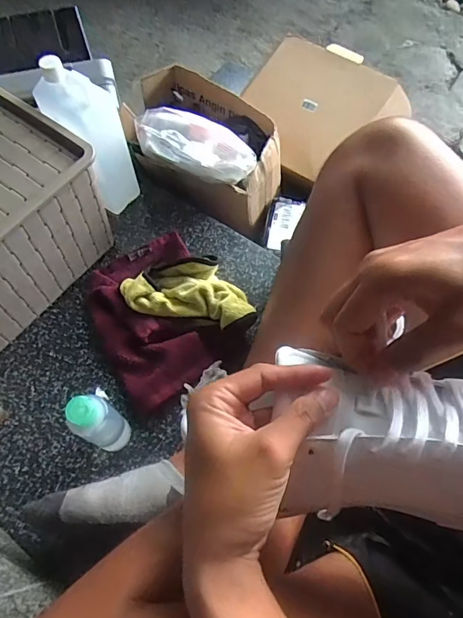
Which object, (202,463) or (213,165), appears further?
(213,165)

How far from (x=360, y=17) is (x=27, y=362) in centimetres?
144.9

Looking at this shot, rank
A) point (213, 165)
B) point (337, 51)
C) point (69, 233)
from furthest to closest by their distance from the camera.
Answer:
point (337, 51) → point (213, 165) → point (69, 233)

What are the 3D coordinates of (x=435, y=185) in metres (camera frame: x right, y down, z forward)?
(0.209, -0.127, 0.452)

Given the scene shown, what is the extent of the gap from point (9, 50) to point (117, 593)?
0.794m

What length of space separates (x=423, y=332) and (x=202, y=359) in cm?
36.1

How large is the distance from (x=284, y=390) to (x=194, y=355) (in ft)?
1.028

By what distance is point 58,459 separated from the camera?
54.5 cm

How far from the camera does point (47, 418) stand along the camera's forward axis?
57.0 centimetres

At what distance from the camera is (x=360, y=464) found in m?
0.285

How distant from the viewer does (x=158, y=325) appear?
0.592m

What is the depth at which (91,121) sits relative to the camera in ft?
1.885

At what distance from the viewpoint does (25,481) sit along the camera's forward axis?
0.533m

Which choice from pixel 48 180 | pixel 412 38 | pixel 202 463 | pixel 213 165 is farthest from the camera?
pixel 412 38

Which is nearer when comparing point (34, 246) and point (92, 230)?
point (34, 246)

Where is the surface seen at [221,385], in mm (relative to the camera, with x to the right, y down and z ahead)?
(-6, 48, 277)

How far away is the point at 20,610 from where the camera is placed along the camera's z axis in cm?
38.6

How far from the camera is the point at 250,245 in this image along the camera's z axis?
0.691 metres

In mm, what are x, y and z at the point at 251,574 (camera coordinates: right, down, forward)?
(11, 148, 245)

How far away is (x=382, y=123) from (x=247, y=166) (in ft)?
0.677

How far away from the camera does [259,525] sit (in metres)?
0.236

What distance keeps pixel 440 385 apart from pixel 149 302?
392 mm
